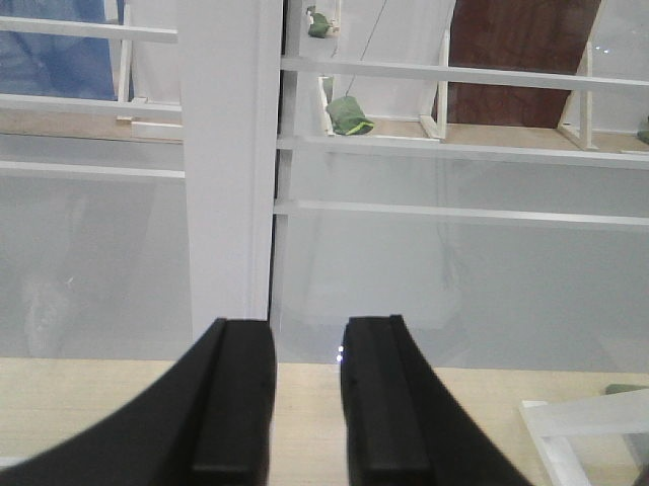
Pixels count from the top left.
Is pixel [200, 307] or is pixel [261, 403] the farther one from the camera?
Pixel [200, 307]

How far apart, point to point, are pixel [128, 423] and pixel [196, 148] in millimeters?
353 mm

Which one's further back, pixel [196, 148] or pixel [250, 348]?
Pixel [196, 148]

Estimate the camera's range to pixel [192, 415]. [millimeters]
78 mm

